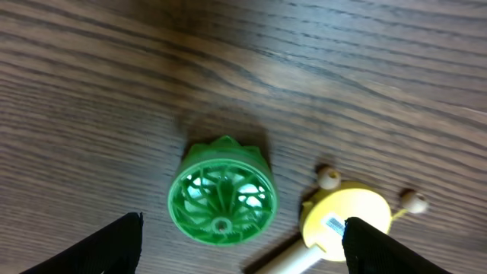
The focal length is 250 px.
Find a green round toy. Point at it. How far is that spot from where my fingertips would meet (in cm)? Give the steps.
Where the fingertips would meet: at (242, 225), depth ≈ 9.5 cm
Green round toy: at (222, 200), depth ≈ 10.5 cm
Forward = object depth − fingertip depth = 10.5 − 9.5 = 1.0 cm
Right of the fingertips ≈ -0.8 cm
Down from the fingertips ≈ -0.7 cm
Straight-line distance = √(forward² + right² + down²) = √(1.0² + (-0.8)² + (-0.7)²) = 1.5 cm
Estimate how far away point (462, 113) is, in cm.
12.2
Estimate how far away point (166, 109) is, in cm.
11.9
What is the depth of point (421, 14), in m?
0.104
